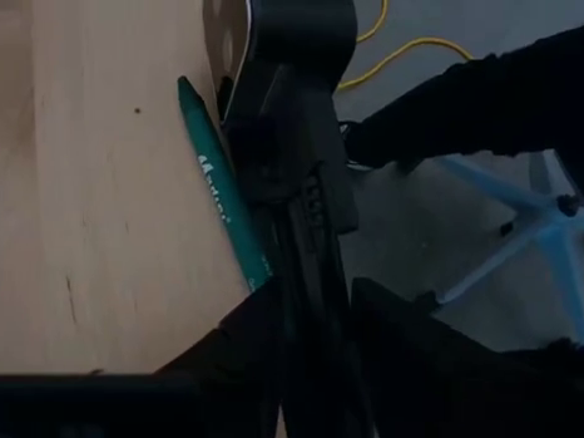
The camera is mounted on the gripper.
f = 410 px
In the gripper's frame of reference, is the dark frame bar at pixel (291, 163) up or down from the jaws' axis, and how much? The gripper's vertical error to the dark frame bar at pixel (291, 163), expressed in its own frame, is 1.4 inches up.
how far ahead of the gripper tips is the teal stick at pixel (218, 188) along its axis The teal stick at pixel (218, 188) is 0.8 inches ahead.
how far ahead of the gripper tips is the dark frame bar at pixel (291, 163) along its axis The dark frame bar at pixel (291, 163) is 0.3 inches ahead.
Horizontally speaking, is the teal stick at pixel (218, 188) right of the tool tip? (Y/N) N
